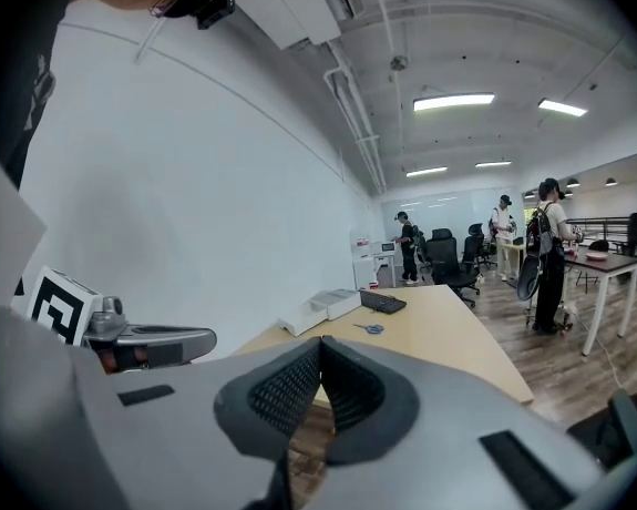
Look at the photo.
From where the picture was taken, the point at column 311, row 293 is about 51 in away.
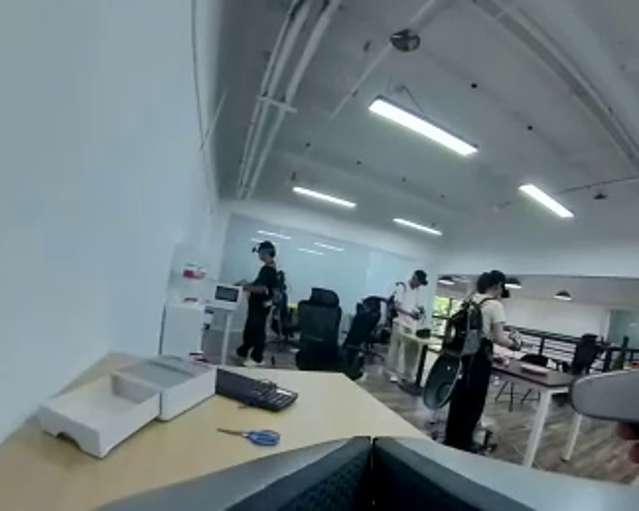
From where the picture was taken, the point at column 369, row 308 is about 118 in away.
